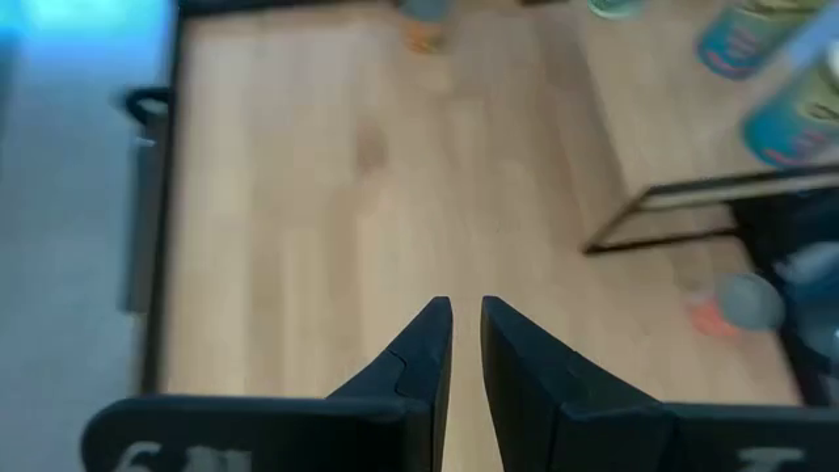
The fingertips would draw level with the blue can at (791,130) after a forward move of 26.6 cm.
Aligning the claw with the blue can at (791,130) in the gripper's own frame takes 29.6 cm to the right and 2.3 cm up.
